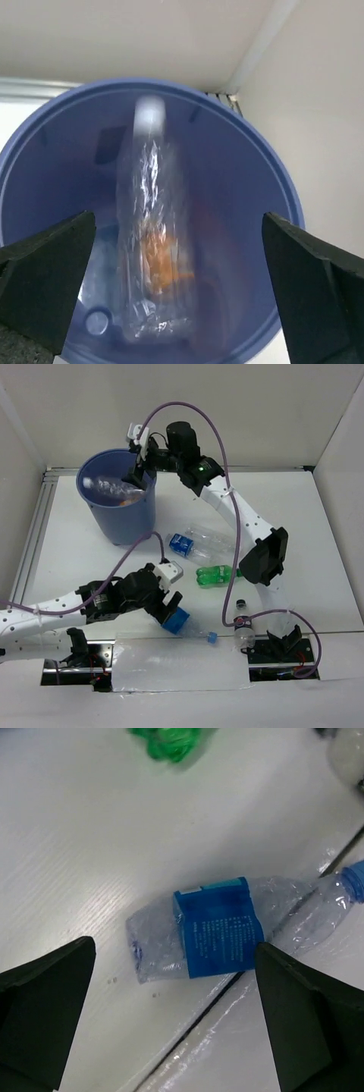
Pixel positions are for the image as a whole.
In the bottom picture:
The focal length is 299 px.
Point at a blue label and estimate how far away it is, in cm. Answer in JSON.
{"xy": [219, 927], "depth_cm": 22.6}
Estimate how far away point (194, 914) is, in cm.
22.3
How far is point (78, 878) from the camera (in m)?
0.26
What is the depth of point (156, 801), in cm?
26.6
